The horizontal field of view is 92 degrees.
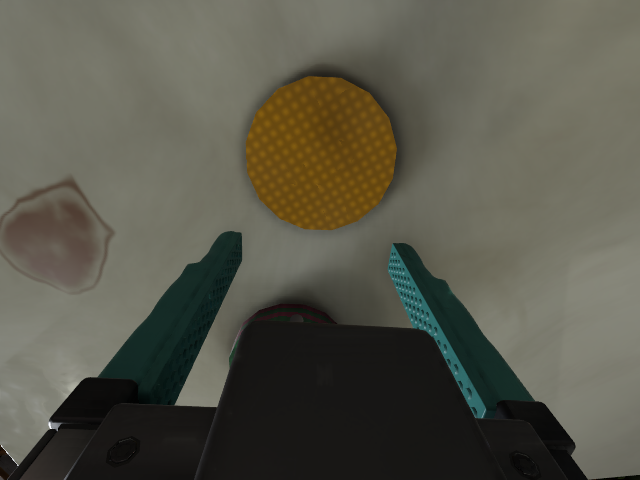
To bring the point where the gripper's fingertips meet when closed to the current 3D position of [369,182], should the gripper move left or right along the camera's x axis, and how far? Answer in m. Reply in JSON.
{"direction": "right", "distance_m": 0.032}

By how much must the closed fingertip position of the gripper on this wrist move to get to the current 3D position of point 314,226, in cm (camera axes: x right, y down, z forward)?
(-0.2, -1.5, 3.1)

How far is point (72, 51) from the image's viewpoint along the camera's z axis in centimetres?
16.3

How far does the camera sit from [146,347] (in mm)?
83

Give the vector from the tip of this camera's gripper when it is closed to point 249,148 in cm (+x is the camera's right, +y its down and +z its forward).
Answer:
(-3.9, -6.0, 1.1)

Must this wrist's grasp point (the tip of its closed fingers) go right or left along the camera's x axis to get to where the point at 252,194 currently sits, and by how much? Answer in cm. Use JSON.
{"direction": "left", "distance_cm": 4.1}

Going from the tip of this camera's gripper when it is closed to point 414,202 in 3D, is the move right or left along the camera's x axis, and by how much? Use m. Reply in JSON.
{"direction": "right", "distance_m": 0.063}

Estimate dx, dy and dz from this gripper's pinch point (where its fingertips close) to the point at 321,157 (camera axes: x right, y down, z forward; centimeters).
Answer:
(0.3, -5.5, 1.4)

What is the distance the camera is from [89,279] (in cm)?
21.9

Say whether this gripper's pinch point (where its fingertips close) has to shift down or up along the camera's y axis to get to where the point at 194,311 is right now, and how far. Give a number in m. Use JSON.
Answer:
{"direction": "down", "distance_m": 0.017}

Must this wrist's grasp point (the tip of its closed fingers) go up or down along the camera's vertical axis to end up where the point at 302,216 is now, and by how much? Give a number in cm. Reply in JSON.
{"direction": "up", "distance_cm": 2.1}

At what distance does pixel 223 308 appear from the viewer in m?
0.230

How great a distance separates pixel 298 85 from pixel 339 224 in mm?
84

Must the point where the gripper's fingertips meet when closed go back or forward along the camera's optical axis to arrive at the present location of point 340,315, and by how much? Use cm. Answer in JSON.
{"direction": "forward", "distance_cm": 6.6}

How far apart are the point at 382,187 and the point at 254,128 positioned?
83 millimetres

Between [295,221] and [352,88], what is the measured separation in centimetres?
8.4

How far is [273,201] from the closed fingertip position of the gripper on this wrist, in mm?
47

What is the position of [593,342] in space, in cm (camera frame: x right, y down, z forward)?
(22.1, 8.3, 24.9)

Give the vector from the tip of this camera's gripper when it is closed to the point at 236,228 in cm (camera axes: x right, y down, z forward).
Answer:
(-5.4, -1.4, 3.6)

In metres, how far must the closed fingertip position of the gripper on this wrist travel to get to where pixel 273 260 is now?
0.056
